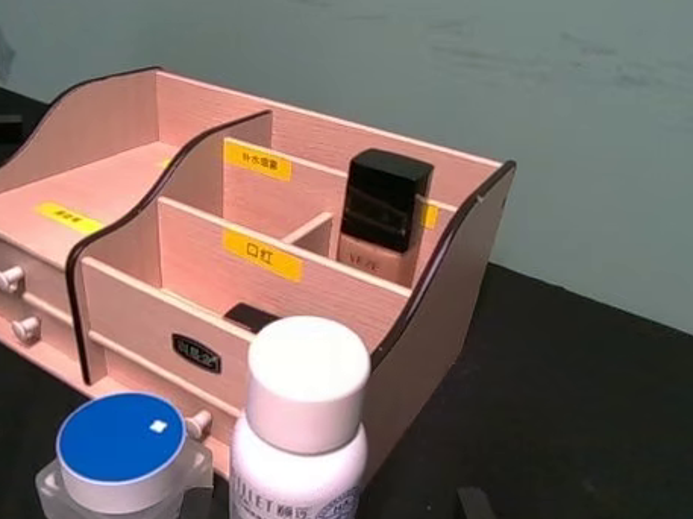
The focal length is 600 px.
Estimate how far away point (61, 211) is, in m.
0.361
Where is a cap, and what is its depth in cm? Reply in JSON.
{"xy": [308, 361], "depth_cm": 17.1}
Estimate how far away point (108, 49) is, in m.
0.692
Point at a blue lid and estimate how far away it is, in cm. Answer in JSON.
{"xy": [120, 437], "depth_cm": 25.6}
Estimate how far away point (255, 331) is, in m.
0.309
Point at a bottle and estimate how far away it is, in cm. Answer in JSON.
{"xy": [299, 451], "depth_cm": 17.3}
